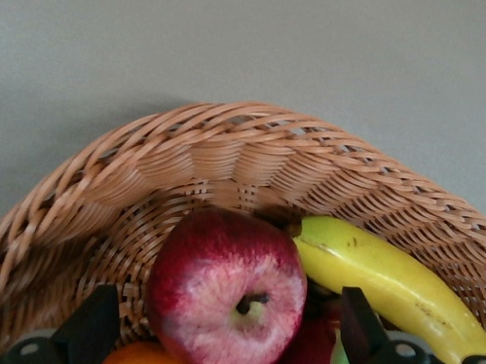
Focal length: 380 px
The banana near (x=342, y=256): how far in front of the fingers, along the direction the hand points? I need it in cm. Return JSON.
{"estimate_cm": 2.9}
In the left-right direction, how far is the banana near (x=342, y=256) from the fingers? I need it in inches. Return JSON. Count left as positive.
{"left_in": -2.2}
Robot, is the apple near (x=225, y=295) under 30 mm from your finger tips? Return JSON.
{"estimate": true}
